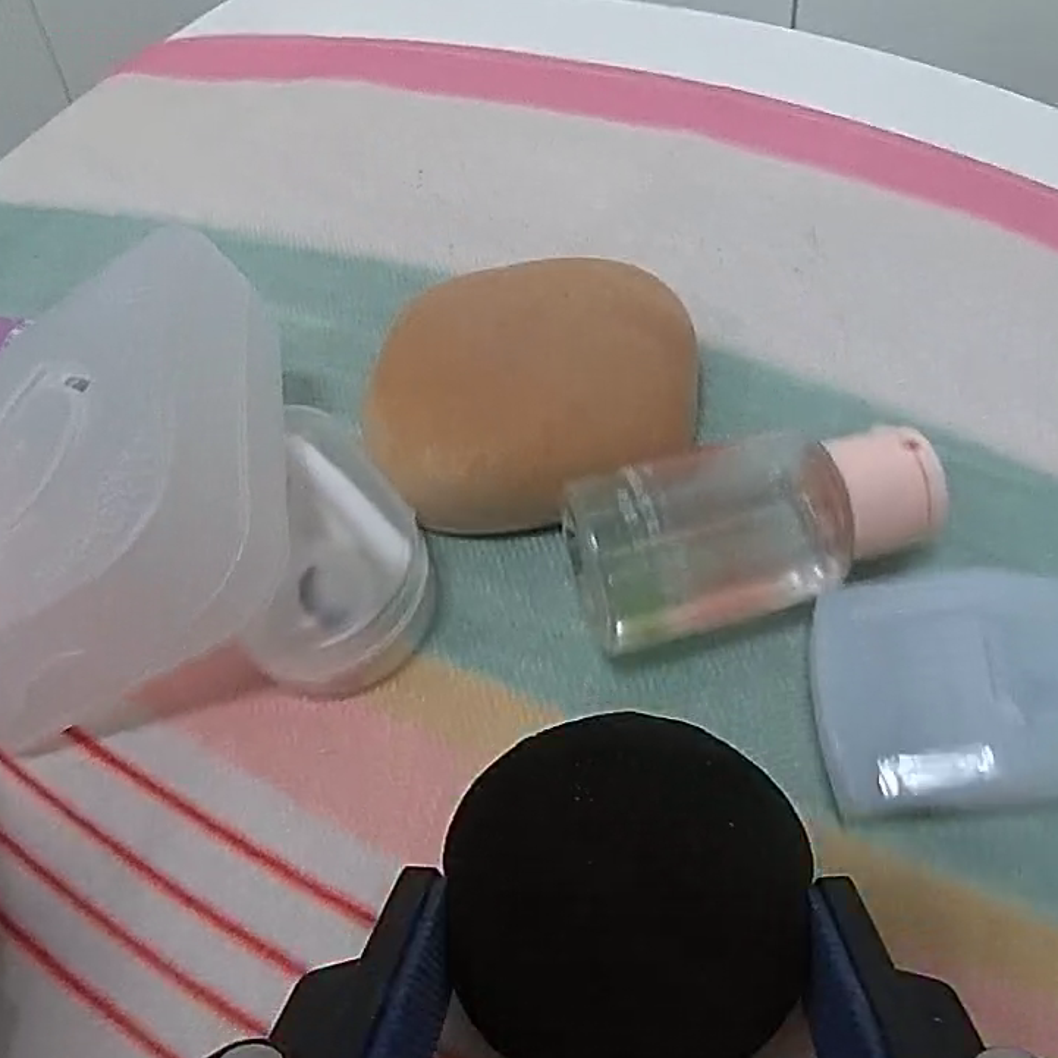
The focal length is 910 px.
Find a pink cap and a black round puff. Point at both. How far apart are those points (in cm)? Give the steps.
Pink cap: pixel (892, 477), depth ~ 13.5 cm
Black round puff: pixel (624, 867), depth ~ 11.3 cm
Offset across the image ~ 6.9 cm
Depth offset = 13.5 - 11.3 = 2.2 cm
Total distance = sqrt(offset across the image**2 + depth offset**2) = sqrt(6.9**2 + 2.2**2) = 7.2 cm
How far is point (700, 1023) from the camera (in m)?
0.108
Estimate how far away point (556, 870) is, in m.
0.114
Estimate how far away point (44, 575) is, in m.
0.117
